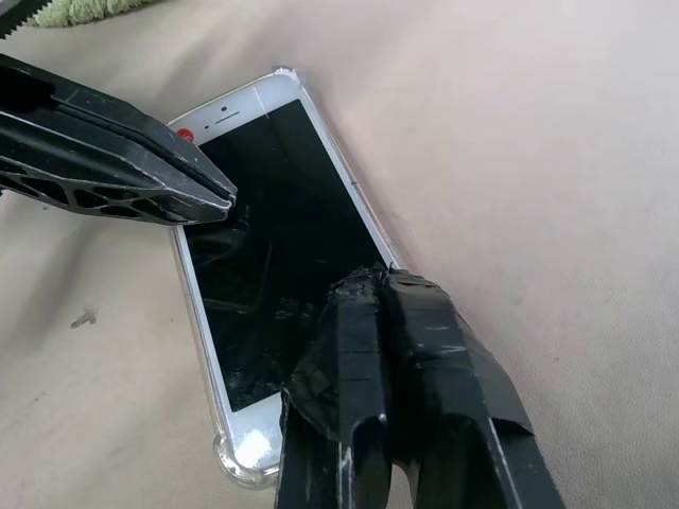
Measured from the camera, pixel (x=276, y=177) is 12 cm away.
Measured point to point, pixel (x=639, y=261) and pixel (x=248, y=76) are 13 cm apart.
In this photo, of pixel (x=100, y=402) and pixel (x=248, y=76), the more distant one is pixel (x=248, y=76).
